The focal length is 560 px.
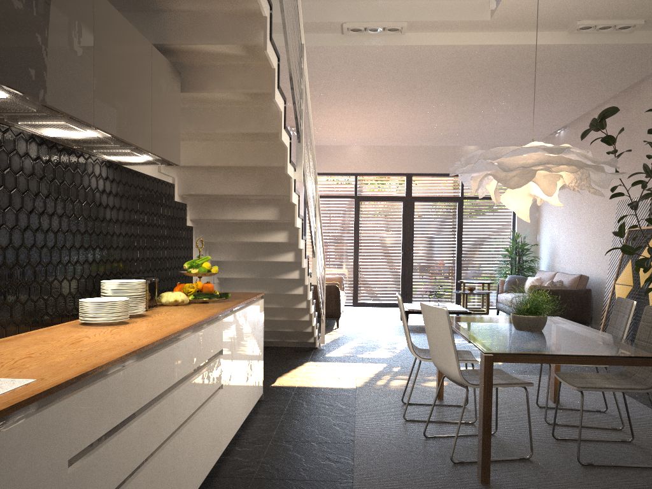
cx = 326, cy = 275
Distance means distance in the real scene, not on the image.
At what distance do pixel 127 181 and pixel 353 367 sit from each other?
3.39 m

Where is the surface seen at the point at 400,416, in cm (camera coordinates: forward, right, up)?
(421, 56, -106)

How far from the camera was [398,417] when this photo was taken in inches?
165

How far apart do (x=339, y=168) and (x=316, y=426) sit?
8834 millimetres

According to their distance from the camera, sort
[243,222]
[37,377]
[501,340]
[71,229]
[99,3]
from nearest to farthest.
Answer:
1. [37,377]
2. [99,3]
3. [71,229]
4. [501,340]
5. [243,222]

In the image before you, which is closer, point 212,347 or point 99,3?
point 99,3

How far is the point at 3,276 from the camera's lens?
7.15 feet

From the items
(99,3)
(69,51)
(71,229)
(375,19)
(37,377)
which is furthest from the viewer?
(375,19)

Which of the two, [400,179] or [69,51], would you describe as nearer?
[69,51]

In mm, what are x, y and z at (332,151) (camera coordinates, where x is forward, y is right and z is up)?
(12133, 144, 2661)

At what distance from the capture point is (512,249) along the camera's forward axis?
11314 millimetres

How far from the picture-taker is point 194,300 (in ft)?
11.9

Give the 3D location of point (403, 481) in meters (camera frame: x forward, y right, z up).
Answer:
(3.03, 0.42, -1.11)

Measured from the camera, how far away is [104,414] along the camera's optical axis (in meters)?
1.74

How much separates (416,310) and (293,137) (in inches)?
185

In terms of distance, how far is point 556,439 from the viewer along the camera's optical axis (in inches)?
148

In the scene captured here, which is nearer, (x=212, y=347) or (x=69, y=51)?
(x=69, y=51)

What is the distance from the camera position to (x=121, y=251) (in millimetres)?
3253

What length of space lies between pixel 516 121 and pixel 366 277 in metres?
4.58

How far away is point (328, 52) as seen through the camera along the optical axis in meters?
6.23

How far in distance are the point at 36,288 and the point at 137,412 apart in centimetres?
79

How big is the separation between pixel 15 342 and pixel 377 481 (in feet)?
6.28

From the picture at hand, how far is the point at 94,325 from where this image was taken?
2.59 m
